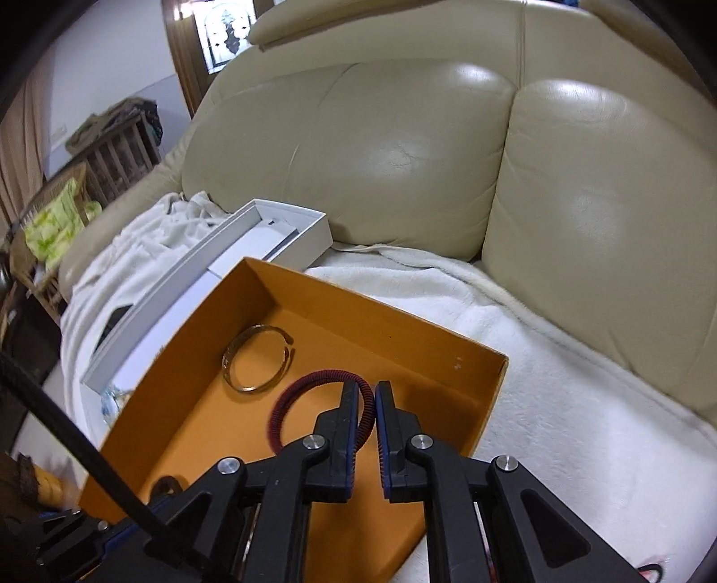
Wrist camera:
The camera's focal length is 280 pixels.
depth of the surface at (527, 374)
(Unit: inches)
The surface at (527, 374) sits about 7.3 inches away.
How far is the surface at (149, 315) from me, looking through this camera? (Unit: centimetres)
26.0 centimetres from the camera.
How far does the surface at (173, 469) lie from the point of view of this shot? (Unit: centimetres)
Approximately 16.5 centimetres.
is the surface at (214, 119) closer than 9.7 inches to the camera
no
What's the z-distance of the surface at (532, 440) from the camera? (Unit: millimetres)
I'd say 151 millimetres.
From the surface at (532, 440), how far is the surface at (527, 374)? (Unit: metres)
About 0.054 metres apart.
